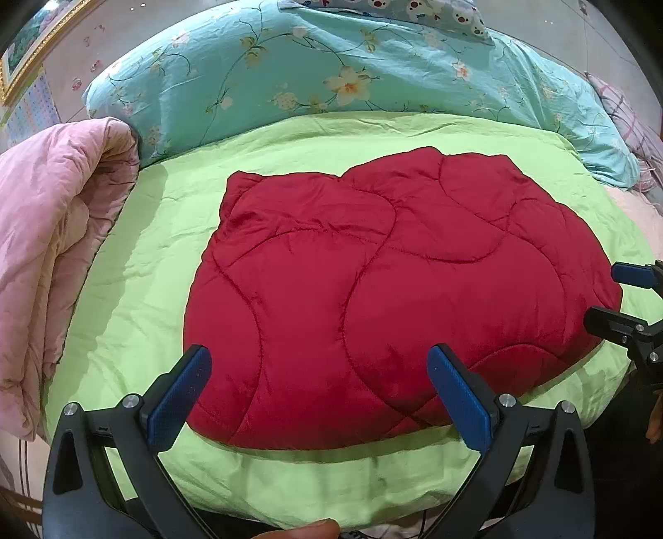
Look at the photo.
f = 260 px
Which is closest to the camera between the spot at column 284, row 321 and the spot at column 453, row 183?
The spot at column 284, row 321 is closer to the camera.

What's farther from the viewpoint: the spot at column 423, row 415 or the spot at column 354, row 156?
The more distant is the spot at column 354, row 156.

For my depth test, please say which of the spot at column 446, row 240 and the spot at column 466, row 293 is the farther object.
The spot at column 446, row 240 sits farther back.

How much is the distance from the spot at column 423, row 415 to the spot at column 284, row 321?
The distance is about 12.4 cm.

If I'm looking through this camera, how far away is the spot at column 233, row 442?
It's about 16.8 cm away.

